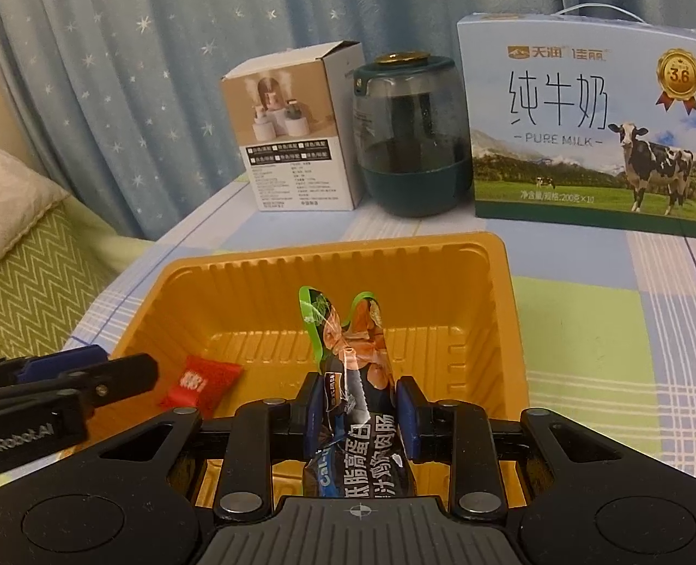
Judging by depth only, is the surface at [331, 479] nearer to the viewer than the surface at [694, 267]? yes
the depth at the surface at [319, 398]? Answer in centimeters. ~11.3 centimetres
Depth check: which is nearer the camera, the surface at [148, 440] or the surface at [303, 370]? the surface at [148, 440]
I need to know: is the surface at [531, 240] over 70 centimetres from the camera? no
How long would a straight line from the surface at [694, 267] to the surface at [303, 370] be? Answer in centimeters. ~36.6 centimetres
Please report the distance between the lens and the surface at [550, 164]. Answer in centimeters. ~34.2 centimetres
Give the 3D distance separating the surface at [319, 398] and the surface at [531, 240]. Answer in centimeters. ~31.9 centimetres
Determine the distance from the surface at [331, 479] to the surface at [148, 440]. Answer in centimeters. ~6.1 centimetres
